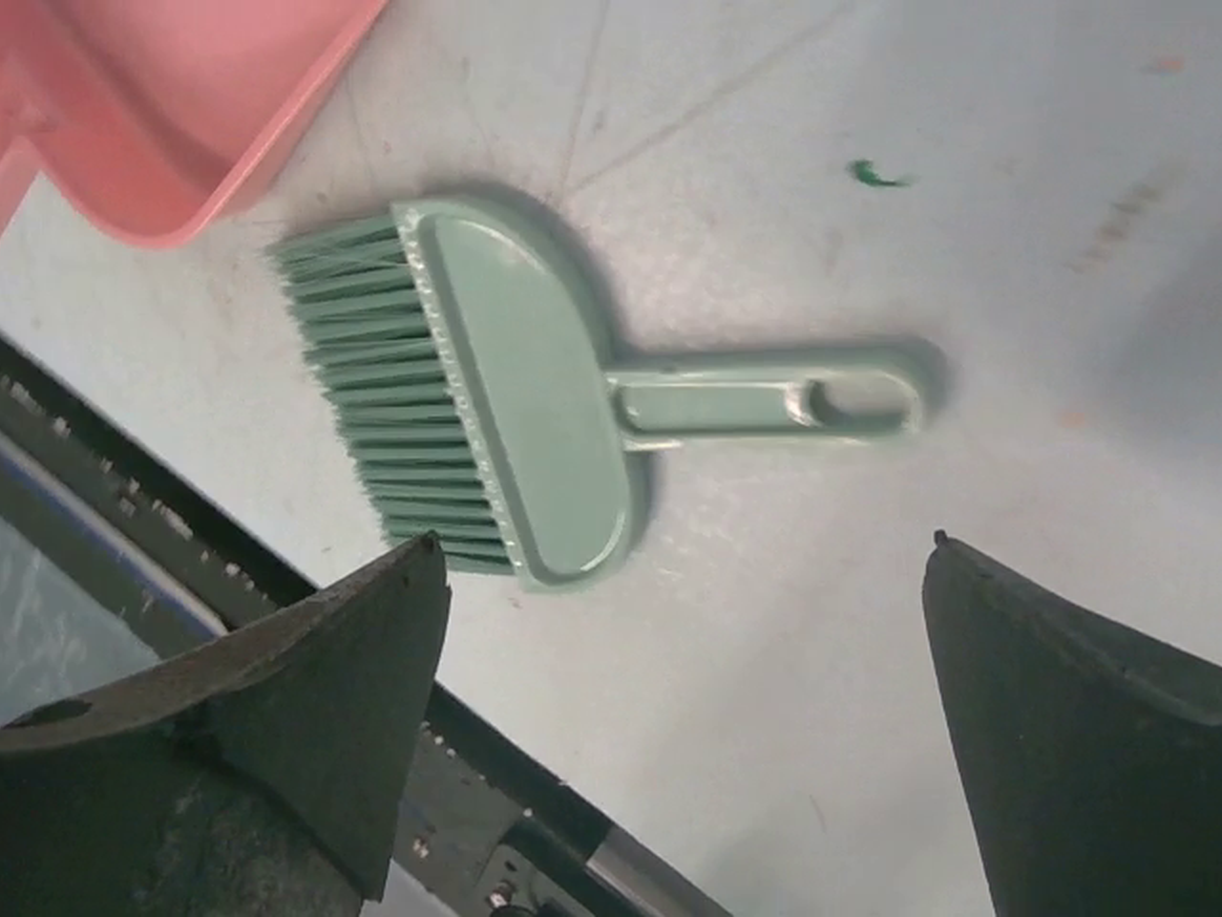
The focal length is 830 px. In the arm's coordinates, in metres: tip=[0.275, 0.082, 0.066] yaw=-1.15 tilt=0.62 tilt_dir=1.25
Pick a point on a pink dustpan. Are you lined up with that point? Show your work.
Pink dustpan: pixel (138, 96)
Where the gripper would land if lowered vertically: (803, 425)
Offset right in the picture: about -0.219 m
Offset up in the picture: about 0.065 m
Picture right, in the arm's axes = (cos(yaw), sin(yaw)) = (cos(-1.15), sin(-1.15)) = (0.408, -0.913)
Picture up, in the arm's axes = (-sin(yaw), cos(yaw)) = (0.913, 0.408)
Move = offset right * picture right + offset up * picture up = -0.219 * (0.408, -0.913) + 0.065 * (0.913, 0.408) = (-0.030, 0.226) m
Target = tip + move = (0.275, 0.082) + (-0.030, 0.226) = (0.245, 0.308) m
Length of the move = sqrt((-0.030)^2 + 0.226^2) = 0.228 m
Lined up (within 0.02 m)? 0.228 >= 0.02, so no
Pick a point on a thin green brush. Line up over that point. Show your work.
Thin green brush: pixel (499, 425)
Where the gripper would land if lowered vertically: (803, 425)
Offset right in the picture: about -0.095 m
Offset up in the picture: about -0.021 m
Picture right, in the arm's axes = (cos(yaw), sin(yaw)) = (cos(-1.15), sin(-1.15)) = (0.408, -0.913)
Picture up, in the arm's axes = (-sin(yaw), cos(yaw)) = (0.913, 0.408)
Move = offset right * picture right + offset up * picture up = -0.095 * (0.408, -0.913) + (-0.021) * (0.913, 0.408) = (-0.058, 0.078) m
Target = tip + move = (0.275, 0.082) + (-0.058, 0.078) = (0.217, 0.160) m
Length of the move = sqrt((-0.058)^2 + 0.078^2) = 0.097 m
Already lined up (within 0.02 m)? 0.097 >= 0.02, so no
